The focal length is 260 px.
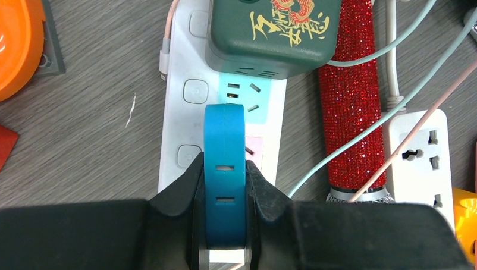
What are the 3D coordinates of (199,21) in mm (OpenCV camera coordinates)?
(-24, -71, 159)

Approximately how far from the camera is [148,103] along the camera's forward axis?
0.617 feet

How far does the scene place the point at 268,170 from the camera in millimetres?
175

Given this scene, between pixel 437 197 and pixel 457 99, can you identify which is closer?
pixel 437 197

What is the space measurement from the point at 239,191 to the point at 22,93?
0.574 ft

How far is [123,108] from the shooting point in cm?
18.6

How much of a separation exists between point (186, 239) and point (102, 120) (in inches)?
5.84

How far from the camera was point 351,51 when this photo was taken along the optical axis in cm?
17.2

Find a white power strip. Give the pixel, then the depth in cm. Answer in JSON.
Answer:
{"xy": [184, 62], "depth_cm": 16.0}

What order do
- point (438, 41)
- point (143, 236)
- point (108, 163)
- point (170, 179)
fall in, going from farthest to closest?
point (438, 41)
point (108, 163)
point (170, 179)
point (143, 236)

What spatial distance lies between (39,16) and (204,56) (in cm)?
10.7

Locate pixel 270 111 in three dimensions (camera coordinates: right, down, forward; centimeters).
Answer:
(2.1, -1.6, 17.2)

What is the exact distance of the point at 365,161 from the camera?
174 millimetres

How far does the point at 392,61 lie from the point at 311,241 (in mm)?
210

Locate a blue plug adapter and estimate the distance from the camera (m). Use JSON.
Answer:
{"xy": [224, 124], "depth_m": 0.102}

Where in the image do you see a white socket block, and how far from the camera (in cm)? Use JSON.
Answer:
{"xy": [416, 157], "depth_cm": 19.2}

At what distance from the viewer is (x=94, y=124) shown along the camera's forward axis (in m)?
0.18

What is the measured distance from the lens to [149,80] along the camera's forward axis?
0.19 meters

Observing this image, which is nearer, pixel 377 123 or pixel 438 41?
pixel 377 123

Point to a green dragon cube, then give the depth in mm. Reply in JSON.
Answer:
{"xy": [273, 26], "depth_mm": 108}

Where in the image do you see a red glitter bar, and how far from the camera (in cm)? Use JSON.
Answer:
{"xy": [350, 109], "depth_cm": 17.5}

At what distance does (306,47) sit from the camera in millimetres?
111
